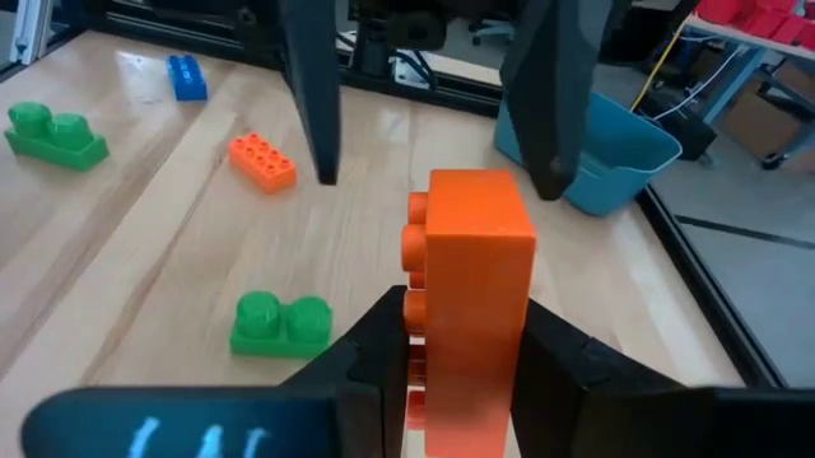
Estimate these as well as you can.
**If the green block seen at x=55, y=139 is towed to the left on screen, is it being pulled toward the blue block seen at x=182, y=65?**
no

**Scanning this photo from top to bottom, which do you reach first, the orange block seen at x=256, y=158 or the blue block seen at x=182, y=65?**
the blue block

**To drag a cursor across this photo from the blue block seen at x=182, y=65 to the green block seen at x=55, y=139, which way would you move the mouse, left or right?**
left

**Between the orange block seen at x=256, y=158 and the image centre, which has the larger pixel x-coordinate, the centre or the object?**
the centre

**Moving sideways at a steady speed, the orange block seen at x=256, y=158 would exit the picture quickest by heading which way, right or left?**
left

